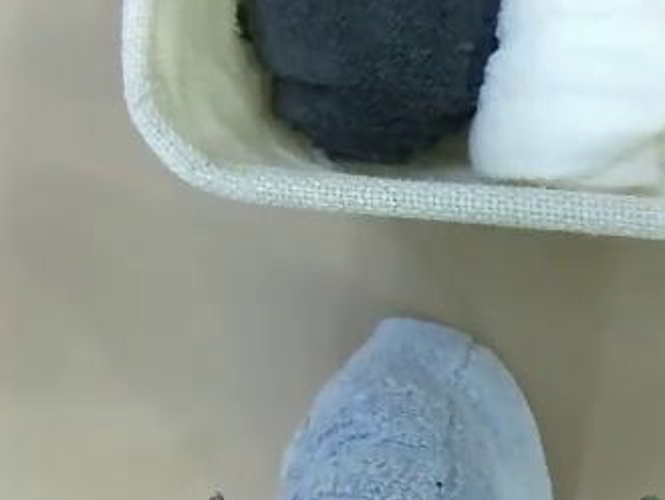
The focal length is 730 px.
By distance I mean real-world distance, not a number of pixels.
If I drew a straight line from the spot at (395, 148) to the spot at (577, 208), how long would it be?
Around 0.093 m.
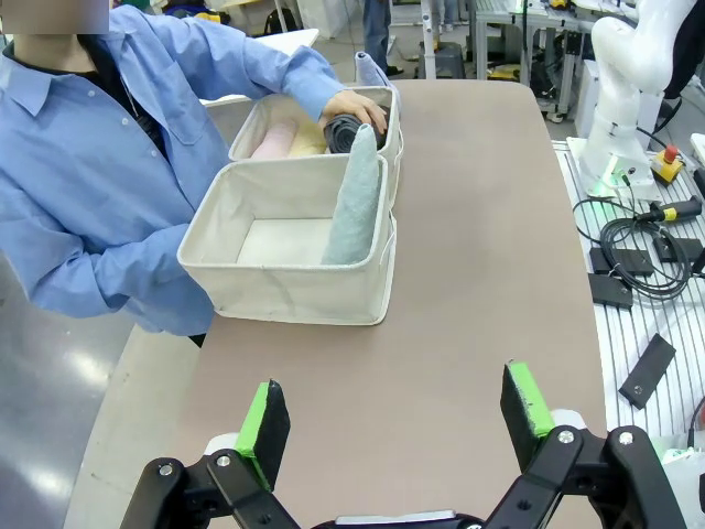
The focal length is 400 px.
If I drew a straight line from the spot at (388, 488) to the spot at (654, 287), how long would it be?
Around 0.656 m.
